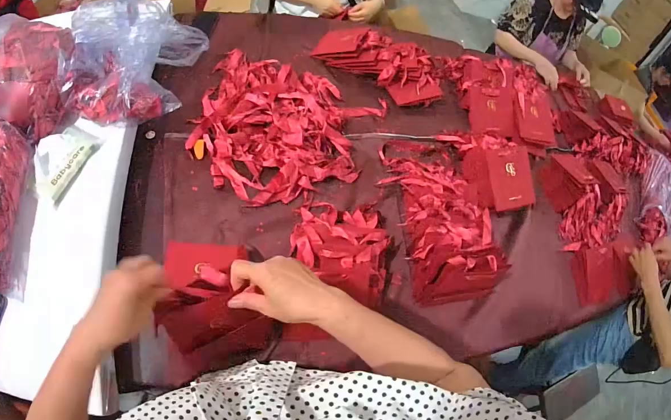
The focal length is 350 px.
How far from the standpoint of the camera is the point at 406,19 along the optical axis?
6.381ft

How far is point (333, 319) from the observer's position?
1.161ft

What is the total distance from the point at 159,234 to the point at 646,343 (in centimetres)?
119.1

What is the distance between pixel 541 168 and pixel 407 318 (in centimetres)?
54.5

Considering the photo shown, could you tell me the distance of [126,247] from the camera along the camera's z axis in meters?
0.540

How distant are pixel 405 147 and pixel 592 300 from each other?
2.116 feet

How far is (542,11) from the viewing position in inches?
43.75

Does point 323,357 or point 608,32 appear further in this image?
point 608,32

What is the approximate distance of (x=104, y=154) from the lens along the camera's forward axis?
0.528m

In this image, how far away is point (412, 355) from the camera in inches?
13.85

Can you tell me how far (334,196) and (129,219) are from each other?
0.402 m

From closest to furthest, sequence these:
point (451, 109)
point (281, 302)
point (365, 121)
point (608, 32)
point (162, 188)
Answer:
point (281, 302), point (162, 188), point (365, 121), point (451, 109), point (608, 32)

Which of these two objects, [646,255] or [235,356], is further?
[646,255]

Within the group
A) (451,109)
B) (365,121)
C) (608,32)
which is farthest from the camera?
(608,32)

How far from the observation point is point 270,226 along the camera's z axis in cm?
64.2

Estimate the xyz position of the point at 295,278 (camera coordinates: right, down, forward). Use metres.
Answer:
(-0.042, 0.073, 0.363)

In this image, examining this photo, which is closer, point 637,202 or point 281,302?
point 281,302

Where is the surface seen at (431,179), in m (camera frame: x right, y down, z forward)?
(0.193, -0.060, 0.674)

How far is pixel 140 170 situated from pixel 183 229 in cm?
15.5

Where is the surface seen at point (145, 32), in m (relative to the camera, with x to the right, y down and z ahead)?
(-0.380, -0.346, 0.547)

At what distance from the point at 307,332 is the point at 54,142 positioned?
589 millimetres

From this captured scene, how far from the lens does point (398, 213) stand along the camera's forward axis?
0.693 metres

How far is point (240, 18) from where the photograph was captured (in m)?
0.943
